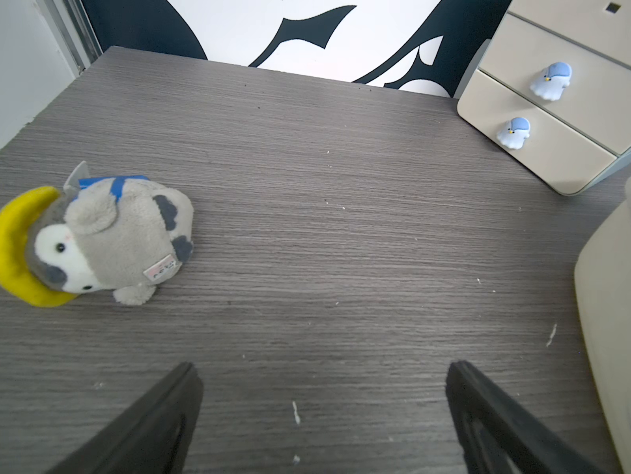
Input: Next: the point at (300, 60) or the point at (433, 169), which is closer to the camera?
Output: The point at (433, 169)
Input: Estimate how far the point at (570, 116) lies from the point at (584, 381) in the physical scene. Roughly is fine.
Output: 9 in
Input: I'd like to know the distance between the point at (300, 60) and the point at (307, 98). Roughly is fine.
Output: 3 in
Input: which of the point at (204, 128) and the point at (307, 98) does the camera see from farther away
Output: The point at (307, 98)
